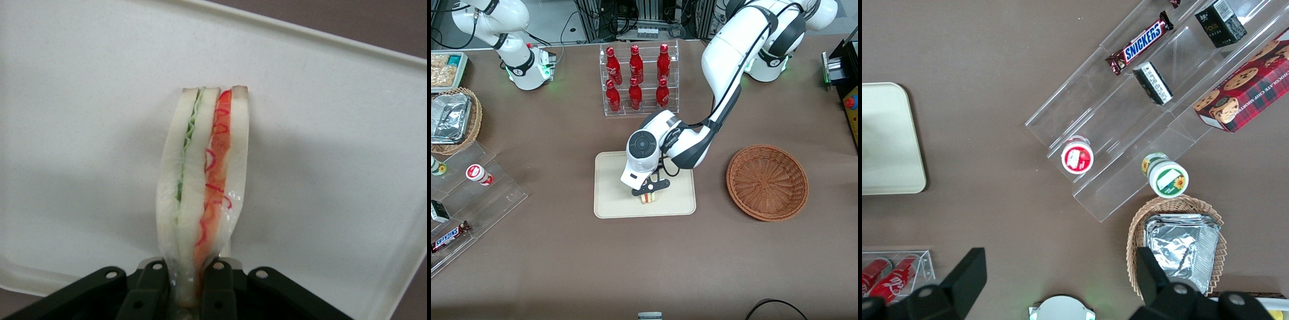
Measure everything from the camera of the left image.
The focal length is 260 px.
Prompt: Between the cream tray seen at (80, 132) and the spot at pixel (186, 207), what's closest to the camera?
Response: The spot at pixel (186, 207)

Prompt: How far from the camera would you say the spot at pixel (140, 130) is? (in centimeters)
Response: Around 20.2 cm

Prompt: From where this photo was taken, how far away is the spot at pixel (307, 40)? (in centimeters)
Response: Around 18.1 cm

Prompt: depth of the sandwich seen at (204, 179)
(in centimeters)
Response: Around 13.6 cm

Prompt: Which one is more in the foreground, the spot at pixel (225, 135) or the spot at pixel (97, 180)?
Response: The spot at pixel (225, 135)

